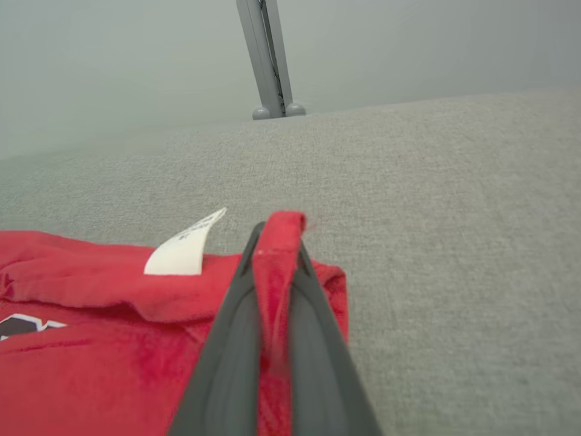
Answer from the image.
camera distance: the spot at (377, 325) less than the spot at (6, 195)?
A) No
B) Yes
B)

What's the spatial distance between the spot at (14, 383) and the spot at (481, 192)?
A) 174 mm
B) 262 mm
B)

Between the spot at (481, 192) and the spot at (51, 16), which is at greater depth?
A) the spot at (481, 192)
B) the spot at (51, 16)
B)

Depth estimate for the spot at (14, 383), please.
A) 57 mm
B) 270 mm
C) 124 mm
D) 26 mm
C)

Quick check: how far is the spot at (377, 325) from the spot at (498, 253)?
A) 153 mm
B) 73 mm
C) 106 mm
B)

